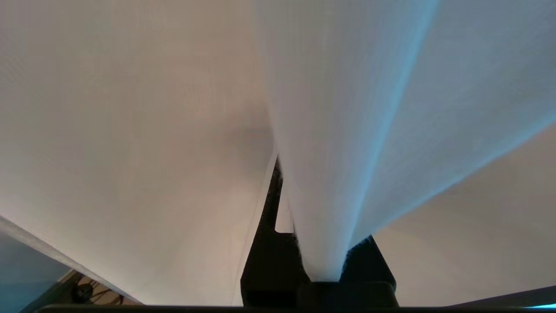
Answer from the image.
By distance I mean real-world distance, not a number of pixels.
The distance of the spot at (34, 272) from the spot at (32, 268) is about 15 mm.
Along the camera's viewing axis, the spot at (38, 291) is 867 mm out.
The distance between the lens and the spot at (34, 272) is 816 mm.
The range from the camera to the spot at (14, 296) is 832 mm.
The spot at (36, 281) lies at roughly 837 mm from the camera.
